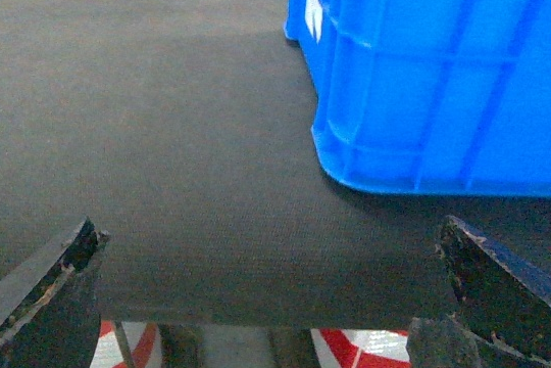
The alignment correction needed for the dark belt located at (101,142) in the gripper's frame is 10.2 cm to the left and 8.0 cm down.
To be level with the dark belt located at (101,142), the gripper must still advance 17.8 cm.
